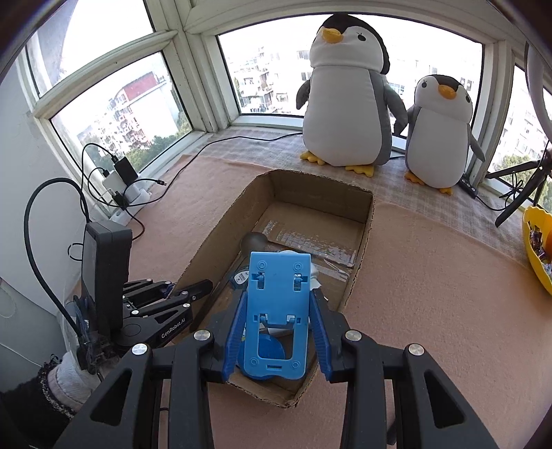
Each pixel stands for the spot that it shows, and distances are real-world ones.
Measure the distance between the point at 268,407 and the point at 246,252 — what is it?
0.668 feet

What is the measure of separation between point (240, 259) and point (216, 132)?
0.49 m

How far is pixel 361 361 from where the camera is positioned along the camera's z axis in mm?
61

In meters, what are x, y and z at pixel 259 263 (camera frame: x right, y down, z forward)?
(-0.011, 0.014, 0.127)

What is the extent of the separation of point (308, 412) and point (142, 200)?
51.5cm

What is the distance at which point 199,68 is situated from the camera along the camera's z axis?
1.379 feet

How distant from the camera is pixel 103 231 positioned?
0.364 ft

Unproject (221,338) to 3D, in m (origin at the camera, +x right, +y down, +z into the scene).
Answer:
(-0.022, 0.039, 0.077)

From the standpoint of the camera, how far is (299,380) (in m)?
0.19

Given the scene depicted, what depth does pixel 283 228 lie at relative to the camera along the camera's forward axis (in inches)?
12.15

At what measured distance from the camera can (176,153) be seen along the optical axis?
1.740ft

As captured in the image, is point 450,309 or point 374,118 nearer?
point 450,309

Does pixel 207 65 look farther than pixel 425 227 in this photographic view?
Yes

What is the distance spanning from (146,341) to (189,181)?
0.40 meters

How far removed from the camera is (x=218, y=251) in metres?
0.27

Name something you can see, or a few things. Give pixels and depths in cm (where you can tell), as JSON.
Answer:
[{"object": "blue plastic phone stand", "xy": [276, 311], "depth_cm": 11.9}, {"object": "box", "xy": [365, 221]}]

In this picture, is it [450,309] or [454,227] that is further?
[454,227]

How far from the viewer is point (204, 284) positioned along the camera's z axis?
0.784 feet
